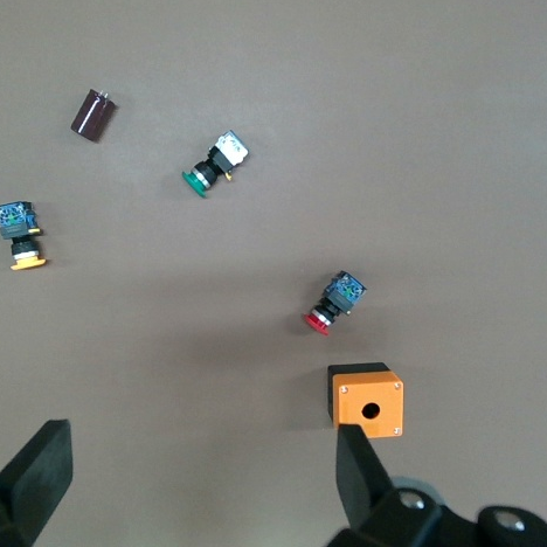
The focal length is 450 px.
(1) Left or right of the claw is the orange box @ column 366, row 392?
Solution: Easy: right.
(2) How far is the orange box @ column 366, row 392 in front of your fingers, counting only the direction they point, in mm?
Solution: 355 mm or so.
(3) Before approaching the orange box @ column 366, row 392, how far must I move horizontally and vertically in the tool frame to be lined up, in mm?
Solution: It's 166 mm to the right and 129 mm down.
